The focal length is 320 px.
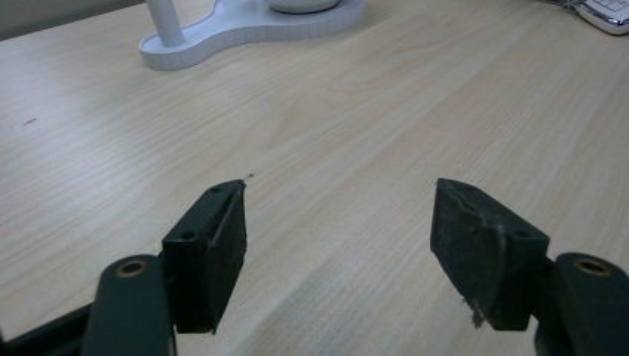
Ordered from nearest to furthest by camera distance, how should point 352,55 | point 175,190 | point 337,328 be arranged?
point 337,328, point 175,190, point 352,55

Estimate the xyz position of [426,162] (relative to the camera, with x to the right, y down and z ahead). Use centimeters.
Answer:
(6.3, -0.9, 18.1)

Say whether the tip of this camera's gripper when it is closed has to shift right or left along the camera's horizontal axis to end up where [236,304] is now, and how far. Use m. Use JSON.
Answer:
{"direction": "left", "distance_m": 0.040}

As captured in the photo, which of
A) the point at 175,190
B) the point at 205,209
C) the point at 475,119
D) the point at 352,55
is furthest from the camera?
the point at 352,55

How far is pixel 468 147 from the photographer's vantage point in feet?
0.62

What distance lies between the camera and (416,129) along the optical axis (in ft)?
0.66

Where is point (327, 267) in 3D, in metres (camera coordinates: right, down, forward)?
(0.005, 0.038, 0.137)

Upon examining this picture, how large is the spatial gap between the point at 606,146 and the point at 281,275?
0.20 m

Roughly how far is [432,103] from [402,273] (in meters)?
0.14

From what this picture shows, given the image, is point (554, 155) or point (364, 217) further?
point (554, 155)

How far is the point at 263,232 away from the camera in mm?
151

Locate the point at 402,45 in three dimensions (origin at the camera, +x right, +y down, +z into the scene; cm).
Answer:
(8.0, -12.0, 29.0)

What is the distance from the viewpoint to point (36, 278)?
0.451 feet

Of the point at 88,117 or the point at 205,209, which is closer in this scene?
the point at 205,209

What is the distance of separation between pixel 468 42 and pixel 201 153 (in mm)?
254

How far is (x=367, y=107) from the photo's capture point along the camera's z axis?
22.1cm

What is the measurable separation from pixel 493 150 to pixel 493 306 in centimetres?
13.9

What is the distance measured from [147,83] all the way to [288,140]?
0.14 meters

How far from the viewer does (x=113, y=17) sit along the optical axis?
380 millimetres

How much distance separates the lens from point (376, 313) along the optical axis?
12.2 cm

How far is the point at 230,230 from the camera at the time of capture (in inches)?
3.30

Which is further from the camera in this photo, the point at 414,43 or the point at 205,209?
the point at 414,43

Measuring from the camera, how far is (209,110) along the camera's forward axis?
22.6 cm

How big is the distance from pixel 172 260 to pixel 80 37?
1.250ft

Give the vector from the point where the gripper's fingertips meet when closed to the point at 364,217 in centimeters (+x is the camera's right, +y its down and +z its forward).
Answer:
(1.4, 1.1, 4.2)

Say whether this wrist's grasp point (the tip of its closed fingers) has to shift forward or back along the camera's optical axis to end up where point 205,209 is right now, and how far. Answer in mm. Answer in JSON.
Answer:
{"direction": "back", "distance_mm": 34}

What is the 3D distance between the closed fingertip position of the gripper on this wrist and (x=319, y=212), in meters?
0.05
